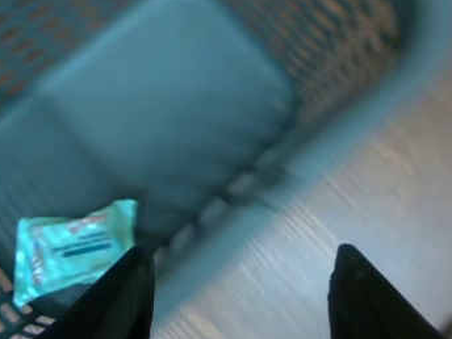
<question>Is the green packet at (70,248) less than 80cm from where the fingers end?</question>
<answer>Yes</answer>
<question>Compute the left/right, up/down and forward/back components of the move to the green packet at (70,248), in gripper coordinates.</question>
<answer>15.9cm to the left, 22.3cm down, 24.3cm forward</answer>
